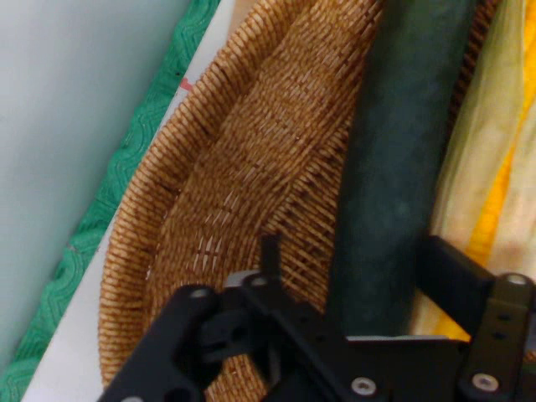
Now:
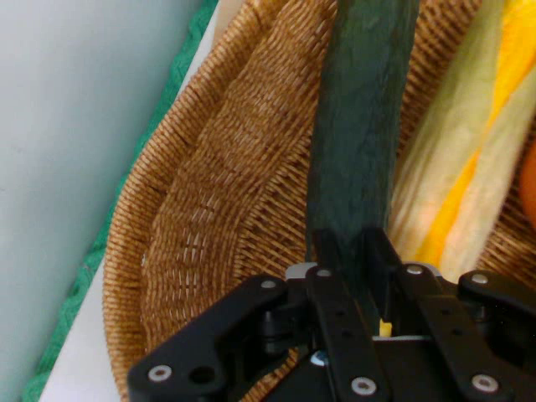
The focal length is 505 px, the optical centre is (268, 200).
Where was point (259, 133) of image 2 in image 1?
[288, 122]
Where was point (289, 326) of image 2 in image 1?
moved
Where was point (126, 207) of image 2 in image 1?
[132, 210]
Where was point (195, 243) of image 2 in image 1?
[208, 248]
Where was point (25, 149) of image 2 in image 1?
[7, 119]
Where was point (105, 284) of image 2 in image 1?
[102, 305]
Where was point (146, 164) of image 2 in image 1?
[158, 158]
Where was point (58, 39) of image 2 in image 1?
out of view
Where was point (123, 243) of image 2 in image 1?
[126, 255]
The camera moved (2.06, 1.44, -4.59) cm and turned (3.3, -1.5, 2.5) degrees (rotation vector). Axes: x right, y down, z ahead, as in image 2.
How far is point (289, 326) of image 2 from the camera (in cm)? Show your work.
In image 1: it moved, so can't triangulate
Depth by eye ≈ 14.3 cm
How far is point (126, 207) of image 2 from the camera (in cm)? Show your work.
In image 1: (132, 210)
Lens distortion: small
Without the rotation = (132, 210) rotated by (-3.3, 1.5, -2.5) degrees = (147, 245)
Parallax in y = 245 − 207 = 38 px
Pixels from centre = 245 − 200 = 45 px
Depth = (focal length × move down − pixels from centre × move ahead) / parallax = (505 × 1.44 − 45 × (-4.59)) / 38 = (727.2 − (-206.55)) / 38 = 933.75 / 38 = 24.6 cm
